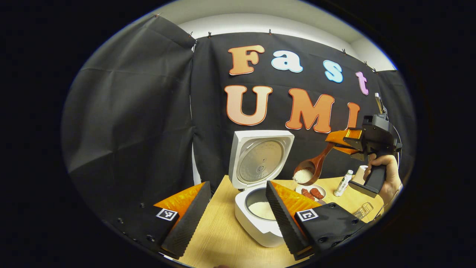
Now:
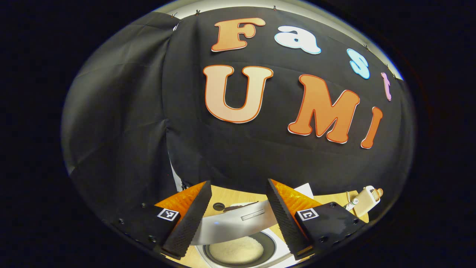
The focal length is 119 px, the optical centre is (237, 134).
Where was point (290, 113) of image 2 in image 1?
[286, 115]
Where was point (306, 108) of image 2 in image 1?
[295, 111]
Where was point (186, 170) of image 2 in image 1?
[205, 169]
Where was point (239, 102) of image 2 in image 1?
[251, 111]
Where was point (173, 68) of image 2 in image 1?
[200, 86]
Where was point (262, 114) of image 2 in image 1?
[267, 117]
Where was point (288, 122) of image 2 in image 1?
[285, 121]
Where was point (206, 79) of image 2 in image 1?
[227, 95]
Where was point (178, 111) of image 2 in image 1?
[205, 118]
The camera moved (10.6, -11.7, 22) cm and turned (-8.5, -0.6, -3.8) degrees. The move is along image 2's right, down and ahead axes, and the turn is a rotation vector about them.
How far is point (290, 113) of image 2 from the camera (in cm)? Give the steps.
Same point in image 1: (286, 115)
Lens distortion: too large to triangulate
Depth ≈ 43.2 cm
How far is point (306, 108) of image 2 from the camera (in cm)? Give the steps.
Same point in image 1: (295, 111)
Lens distortion: too large to triangulate
Depth ≈ 40.8 cm
